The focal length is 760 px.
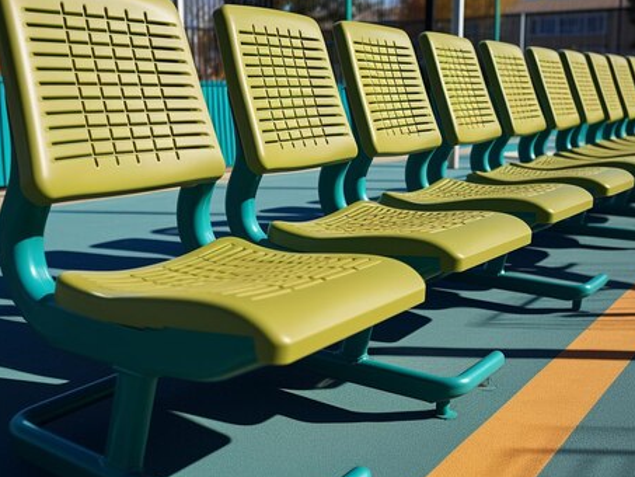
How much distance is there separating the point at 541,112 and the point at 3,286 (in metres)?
2.85

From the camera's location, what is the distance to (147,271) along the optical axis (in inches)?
66.7

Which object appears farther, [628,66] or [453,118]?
[628,66]

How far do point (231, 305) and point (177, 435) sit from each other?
0.83 metres

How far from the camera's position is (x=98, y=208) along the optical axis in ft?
19.3

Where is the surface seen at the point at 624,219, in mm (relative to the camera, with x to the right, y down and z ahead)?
(2141, -132, 5229)

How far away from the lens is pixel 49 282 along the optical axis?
5.50ft

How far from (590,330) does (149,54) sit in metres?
1.82

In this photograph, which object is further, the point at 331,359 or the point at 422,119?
the point at 422,119

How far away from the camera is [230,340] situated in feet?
4.19

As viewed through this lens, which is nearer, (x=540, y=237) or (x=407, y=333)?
(x=407, y=333)

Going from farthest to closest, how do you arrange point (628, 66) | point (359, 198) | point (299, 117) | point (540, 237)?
point (628, 66), point (540, 237), point (359, 198), point (299, 117)

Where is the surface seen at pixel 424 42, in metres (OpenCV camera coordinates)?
(0.45, -0.83, 3.19)

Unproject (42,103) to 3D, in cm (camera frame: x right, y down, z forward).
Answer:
(-57, -28, 159)

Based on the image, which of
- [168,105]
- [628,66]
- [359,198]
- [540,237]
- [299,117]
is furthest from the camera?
[628,66]

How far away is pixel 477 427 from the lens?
1.92 m

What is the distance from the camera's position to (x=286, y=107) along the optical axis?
89.2 inches

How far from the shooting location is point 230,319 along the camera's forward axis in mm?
1171

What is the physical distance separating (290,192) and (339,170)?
4081 mm

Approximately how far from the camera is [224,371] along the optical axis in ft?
4.15

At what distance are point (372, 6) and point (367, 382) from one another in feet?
38.6

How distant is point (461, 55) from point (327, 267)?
2.16 meters

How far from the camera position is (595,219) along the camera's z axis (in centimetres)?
512
